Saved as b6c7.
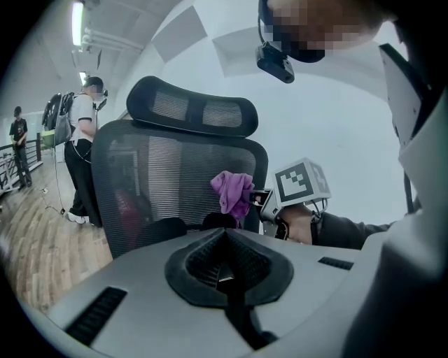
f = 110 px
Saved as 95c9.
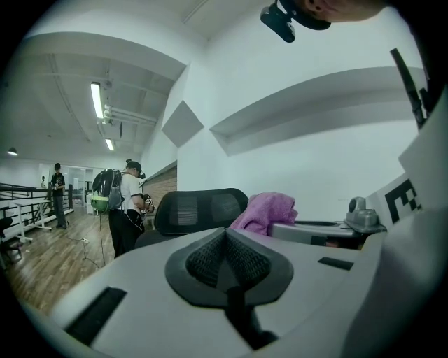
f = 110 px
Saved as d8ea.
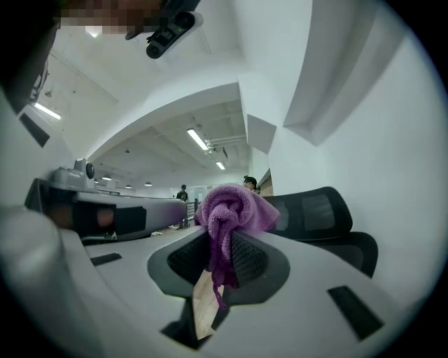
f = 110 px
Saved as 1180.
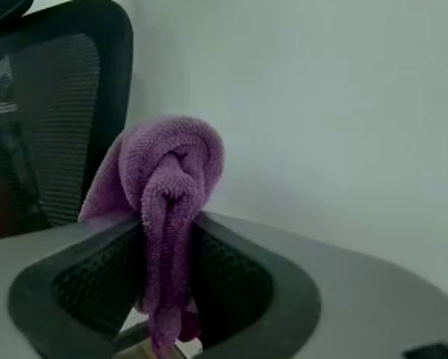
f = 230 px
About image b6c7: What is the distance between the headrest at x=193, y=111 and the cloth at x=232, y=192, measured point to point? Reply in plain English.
As the crow flies, the headrest at x=193, y=111 to the cloth at x=232, y=192 is 26.3 centimetres.
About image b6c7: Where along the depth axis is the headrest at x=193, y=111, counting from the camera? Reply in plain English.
The z-distance from the camera to the headrest at x=193, y=111 is 28.1 centimetres.
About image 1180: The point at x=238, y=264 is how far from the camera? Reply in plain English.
The point at x=238, y=264 lies at roughly 8.6 centimetres from the camera.
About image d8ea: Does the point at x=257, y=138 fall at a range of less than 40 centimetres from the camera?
no
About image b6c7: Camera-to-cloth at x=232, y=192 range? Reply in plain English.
From the lens, the cloth at x=232, y=192 is about 27.7 centimetres away.
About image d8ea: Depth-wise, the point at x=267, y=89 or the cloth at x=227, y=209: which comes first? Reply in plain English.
The nearer to the camera, of the point at x=267, y=89 and the cloth at x=227, y=209, is the cloth at x=227, y=209.
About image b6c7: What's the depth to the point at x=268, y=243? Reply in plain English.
The camera is separated from the point at x=268, y=243 by 7.2 centimetres.
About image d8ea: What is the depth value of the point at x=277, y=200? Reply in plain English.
Seen from the camera, the point at x=277, y=200 lies at a depth of 40.3 centimetres.
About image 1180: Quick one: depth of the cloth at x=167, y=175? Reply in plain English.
The range from the camera to the cloth at x=167, y=175 is 9.7 centimetres.
